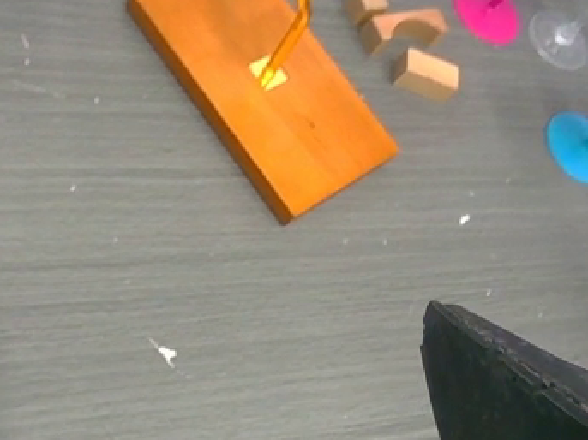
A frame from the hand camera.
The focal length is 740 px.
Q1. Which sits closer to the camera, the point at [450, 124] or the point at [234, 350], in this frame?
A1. The point at [234, 350] is nearer the lens.

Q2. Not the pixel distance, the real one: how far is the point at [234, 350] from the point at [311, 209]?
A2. Around 128 millimeters, point to point.

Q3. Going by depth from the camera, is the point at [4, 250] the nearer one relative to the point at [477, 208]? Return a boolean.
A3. true

